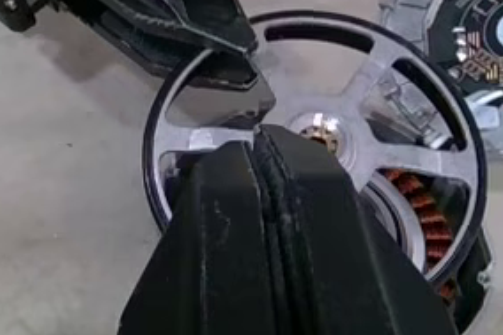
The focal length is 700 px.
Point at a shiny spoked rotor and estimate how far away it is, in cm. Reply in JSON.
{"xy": [415, 163], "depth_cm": 17.3}
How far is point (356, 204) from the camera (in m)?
0.074
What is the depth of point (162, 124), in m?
0.170
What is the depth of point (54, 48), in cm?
27.3
